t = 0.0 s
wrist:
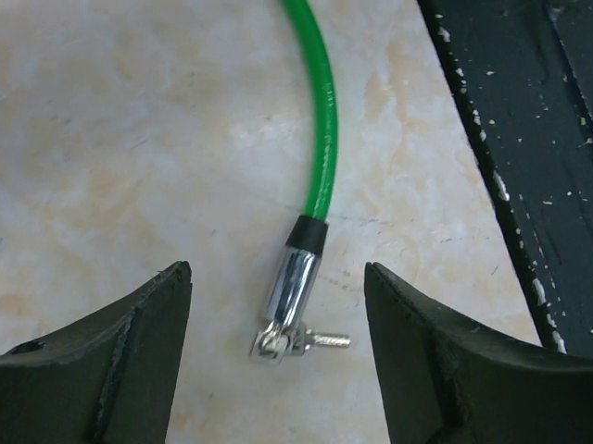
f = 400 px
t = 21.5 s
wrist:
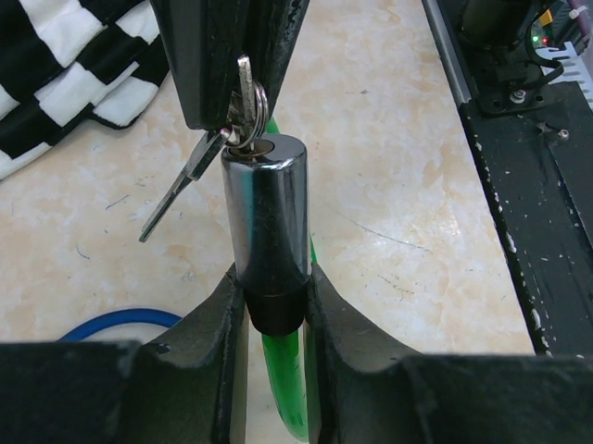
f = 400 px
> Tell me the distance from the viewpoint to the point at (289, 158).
Around 0.091m
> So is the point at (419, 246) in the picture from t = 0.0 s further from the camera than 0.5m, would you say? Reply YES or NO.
NO
